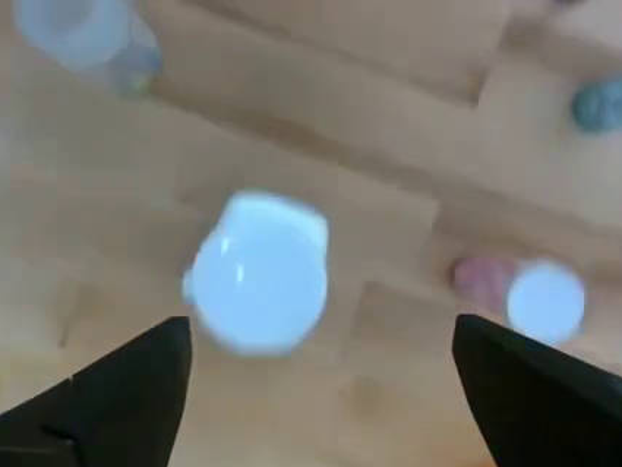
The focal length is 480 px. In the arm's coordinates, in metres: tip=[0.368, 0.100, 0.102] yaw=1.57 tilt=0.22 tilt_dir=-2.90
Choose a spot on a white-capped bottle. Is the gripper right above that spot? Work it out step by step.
White-capped bottle: pixel (256, 274)
Spot straight below the gripper: (332, 312)
Error right in the image ≈ -0.022 m
Error up in the image ≈ 0.011 m
Image right, in the arm's axes = (cos(yaw), sin(yaw)) = (cos(1.57), sin(1.57)) = (0.001, 1.000)
Image up, in the arm's axes = (-sin(yaw), cos(yaw)) = (-1.000, 0.001)
Move = error right × image right + error up × image up = -0.022 × (0.001, 1.000) + 0.011 × (-1.000, 0.001) = (-0.011, -0.022) m
Target = tip + move = (0.368, 0.100) + (-0.011, -0.022) = (0.357, 0.078) m
Length of the move = √((-0.011)² + (-0.022)²) = 0.025 m
Lined up (within 0.02 m)? 0.025 ≥ 0.02, so no
